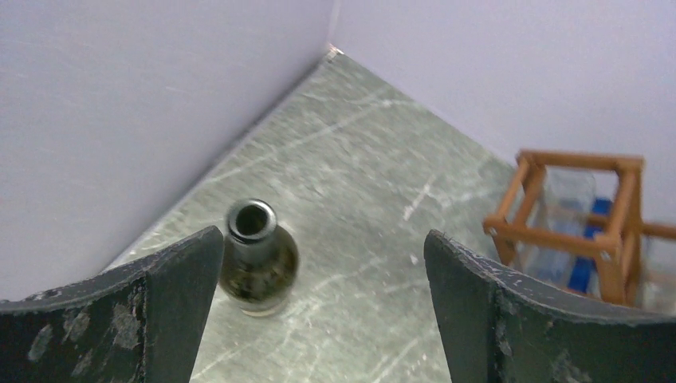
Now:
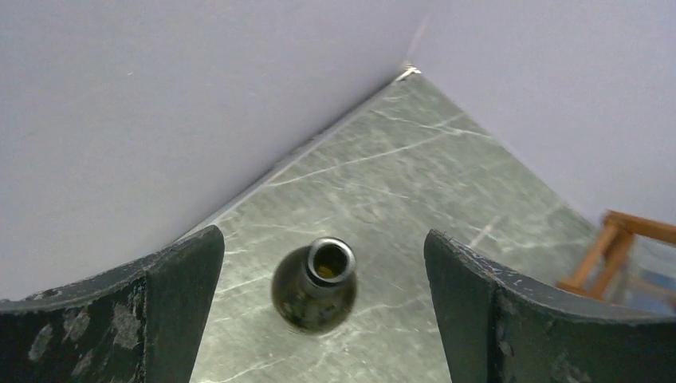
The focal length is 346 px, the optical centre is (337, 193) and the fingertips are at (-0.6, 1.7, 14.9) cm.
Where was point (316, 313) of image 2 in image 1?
[261, 283]
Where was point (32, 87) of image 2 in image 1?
out of view
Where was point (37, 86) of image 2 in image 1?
out of view
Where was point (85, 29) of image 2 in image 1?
out of view
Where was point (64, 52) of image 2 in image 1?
out of view
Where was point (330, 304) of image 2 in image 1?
[272, 271]
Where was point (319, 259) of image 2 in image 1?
[241, 221]
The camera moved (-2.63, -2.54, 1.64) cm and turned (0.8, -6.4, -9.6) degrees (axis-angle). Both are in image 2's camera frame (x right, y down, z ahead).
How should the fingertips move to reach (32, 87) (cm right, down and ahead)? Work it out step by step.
Match in image 1: out of view, so can't triangulate
Depth by eye ≈ 20.9 cm
Right of the camera ≈ -18.7 cm
Down from the camera ≈ -6.5 cm
From the fingertips = (right, down, depth) − fingertips = (-18.7, -6.5, 20.9) − (-0.6, 1.7, 14.9) = (-18.1, -8.2, 6.0) cm
Is that point where the fingertips would close? no
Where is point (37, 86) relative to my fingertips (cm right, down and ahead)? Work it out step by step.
Match in image 1: out of view, so can't triangulate
Depth by eye ≈ 21.1 cm
Right of the camera ≈ -18.6 cm
Down from the camera ≈ -6.6 cm
From the fingertips = (right, down, depth) − fingertips = (-18.6, -6.6, 21.1) − (-0.6, 1.7, 14.9) = (-18.0, -8.3, 6.2) cm
Is that point where the fingertips would close? no
